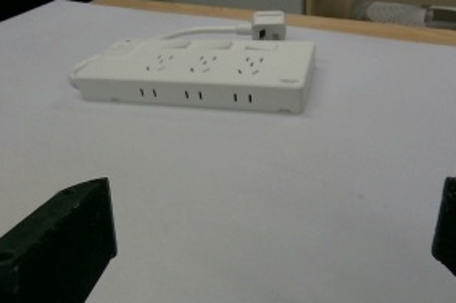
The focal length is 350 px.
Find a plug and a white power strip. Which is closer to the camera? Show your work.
Plug: at (268, 26), depth ≈ 35.6 cm
White power strip: at (216, 74), depth ≈ 29.2 cm
Comparison: 29.2 < 35.6
Closer: white power strip
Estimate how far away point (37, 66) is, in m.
0.410
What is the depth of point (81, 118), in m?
0.310
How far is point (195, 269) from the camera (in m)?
0.184
